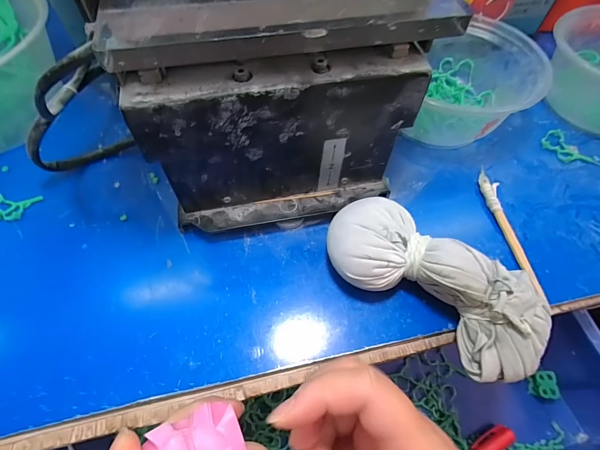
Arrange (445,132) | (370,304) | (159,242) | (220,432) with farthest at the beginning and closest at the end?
(445,132) > (159,242) > (370,304) > (220,432)

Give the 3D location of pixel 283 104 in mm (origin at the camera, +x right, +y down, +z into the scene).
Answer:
(-8, -62, 172)

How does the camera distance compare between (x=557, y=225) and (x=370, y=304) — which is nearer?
(x=370, y=304)

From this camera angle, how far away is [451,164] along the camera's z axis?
286mm

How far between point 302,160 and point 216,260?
0.09 metres

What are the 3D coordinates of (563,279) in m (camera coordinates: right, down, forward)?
(0.181, 0.037, 0.231)

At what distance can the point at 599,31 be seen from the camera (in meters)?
0.32

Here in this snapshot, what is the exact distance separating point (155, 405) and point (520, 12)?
46.3cm

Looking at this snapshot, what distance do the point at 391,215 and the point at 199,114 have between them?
0.13 m

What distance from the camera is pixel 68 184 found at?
0.27m

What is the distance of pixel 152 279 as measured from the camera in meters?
0.23

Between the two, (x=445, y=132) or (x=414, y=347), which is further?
(x=445, y=132)

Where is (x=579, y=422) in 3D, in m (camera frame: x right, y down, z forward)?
(0.254, 0.179, 0.305)

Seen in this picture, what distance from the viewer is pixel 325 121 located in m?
0.19

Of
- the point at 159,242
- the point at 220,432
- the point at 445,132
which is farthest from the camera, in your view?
the point at 445,132

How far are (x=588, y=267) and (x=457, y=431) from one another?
184 millimetres

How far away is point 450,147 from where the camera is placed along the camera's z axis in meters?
0.29

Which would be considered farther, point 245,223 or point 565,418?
point 565,418

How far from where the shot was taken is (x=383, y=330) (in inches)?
8.38

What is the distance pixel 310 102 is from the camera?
0.17 m

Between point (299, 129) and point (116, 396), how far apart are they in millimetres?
185

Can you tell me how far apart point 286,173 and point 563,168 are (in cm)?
23.9

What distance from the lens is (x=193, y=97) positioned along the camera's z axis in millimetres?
159
